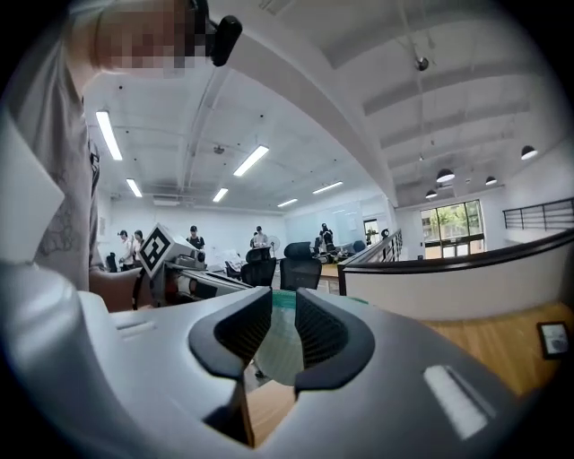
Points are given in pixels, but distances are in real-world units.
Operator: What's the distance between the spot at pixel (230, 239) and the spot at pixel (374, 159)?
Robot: 5.68 meters
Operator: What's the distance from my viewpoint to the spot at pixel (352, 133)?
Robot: 1.13 meters
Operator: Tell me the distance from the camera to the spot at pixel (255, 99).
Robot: 1.91 meters
